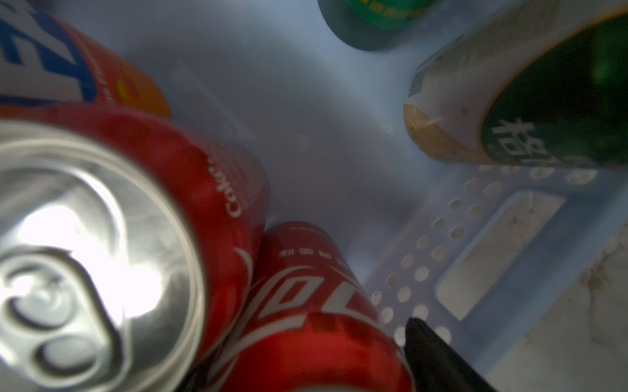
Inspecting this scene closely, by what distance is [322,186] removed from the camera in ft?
0.51

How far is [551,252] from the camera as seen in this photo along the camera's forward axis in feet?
0.32

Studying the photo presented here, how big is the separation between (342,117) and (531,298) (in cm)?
12.2

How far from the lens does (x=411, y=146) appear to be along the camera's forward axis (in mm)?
159

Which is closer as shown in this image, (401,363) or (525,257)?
(401,363)

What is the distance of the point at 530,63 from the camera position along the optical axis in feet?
0.24

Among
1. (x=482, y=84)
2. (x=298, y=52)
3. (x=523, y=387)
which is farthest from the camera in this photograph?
(x=523, y=387)

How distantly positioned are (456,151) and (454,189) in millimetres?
43

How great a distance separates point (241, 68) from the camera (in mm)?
139

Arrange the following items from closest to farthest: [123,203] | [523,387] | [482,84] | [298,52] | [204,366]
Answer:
[123,203]
[204,366]
[482,84]
[298,52]
[523,387]

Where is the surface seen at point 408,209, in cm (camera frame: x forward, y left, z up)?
(16.6, -6.6, -0.9)

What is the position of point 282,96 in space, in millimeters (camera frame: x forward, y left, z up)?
(145, 20, 57)

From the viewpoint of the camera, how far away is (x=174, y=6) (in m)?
0.13

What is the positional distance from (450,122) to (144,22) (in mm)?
170

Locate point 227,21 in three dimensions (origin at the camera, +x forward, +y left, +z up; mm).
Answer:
(135, 50, 93)

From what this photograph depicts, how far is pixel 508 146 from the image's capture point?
0.09m

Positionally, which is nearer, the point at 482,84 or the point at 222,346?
the point at 222,346

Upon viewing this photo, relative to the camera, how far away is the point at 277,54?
0.14 m

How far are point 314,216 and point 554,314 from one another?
222 millimetres

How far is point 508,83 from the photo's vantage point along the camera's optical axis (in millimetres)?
82

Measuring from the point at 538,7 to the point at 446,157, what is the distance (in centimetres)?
7.5

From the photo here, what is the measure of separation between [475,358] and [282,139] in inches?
5.44

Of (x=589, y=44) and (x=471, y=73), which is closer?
(x=589, y=44)
